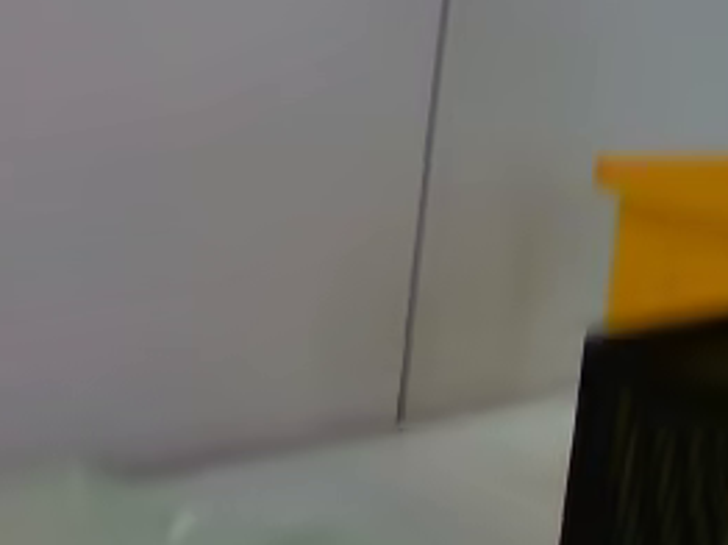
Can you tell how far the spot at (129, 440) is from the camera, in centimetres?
57.8 centimetres.
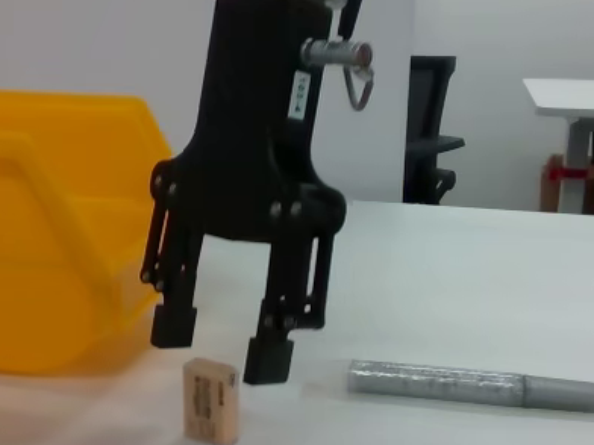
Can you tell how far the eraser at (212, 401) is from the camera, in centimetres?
37.3 centimetres.
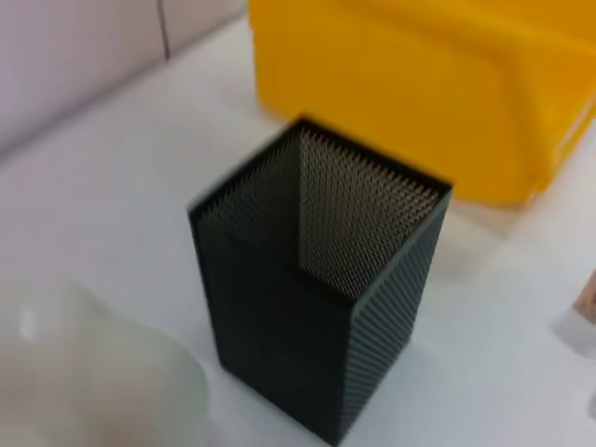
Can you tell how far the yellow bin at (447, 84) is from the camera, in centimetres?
30.8 centimetres.
